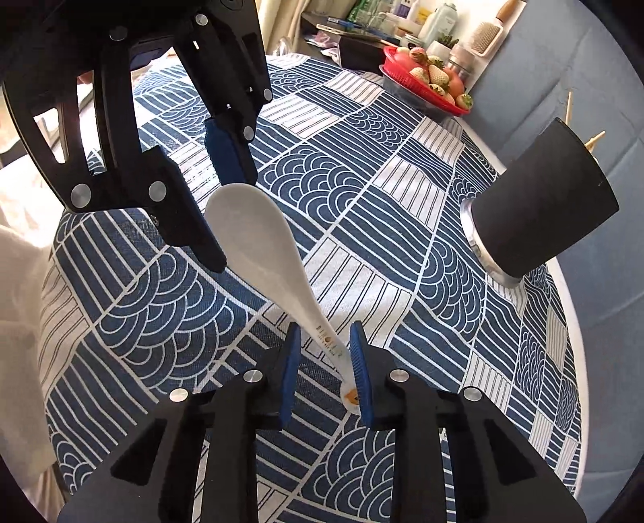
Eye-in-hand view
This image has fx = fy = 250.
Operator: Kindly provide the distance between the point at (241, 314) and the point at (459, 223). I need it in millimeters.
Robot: 227 millimeters
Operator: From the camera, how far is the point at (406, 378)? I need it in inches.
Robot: 2.9 inches
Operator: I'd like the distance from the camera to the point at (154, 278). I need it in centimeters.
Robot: 12.2 centimeters
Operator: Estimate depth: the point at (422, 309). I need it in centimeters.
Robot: 16.6 centimeters
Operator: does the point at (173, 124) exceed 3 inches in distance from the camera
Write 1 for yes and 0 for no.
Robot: 1
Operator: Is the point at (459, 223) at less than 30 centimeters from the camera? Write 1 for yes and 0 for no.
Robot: 1
